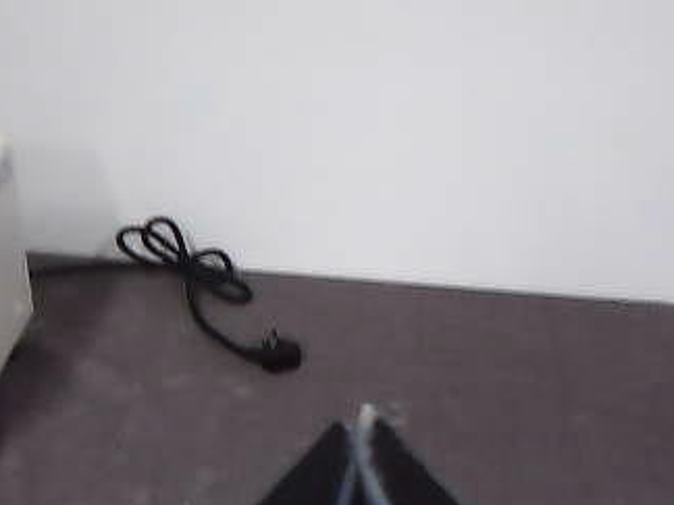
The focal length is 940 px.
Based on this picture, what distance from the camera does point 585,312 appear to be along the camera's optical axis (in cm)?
97.2

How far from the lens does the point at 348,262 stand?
0.988 metres

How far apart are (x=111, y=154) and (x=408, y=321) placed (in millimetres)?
338

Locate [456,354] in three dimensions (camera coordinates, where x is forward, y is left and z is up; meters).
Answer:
(0.892, -0.114, -0.098)

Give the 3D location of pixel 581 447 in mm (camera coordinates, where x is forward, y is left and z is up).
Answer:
(790, -207, -166)

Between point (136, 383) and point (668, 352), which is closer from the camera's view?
point (136, 383)

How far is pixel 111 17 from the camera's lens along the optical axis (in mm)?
863

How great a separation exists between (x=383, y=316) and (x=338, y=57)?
0.260m

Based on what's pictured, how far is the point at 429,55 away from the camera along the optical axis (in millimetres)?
865

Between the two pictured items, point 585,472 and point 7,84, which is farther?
point 7,84

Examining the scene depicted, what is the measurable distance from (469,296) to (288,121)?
0.266 m

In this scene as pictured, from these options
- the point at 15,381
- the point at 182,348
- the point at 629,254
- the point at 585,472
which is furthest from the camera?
the point at 629,254

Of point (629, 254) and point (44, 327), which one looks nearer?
point (44, 327)

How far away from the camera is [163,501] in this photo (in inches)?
27.97

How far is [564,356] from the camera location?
90.3 centimetres

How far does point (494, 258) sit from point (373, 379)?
210 mm

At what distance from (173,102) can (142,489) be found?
373 millimetres

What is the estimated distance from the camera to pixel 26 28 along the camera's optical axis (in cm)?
87.1

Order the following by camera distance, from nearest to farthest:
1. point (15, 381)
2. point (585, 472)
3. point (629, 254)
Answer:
1. point (585, 472)
2. point (15, 381)
3. point (629, 254)

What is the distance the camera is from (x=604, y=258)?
96.6 cm

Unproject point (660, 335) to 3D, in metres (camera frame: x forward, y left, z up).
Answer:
(0.942, -0.327, -0.084)

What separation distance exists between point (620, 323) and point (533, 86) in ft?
0.871

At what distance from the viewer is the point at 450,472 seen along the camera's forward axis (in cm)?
75.6
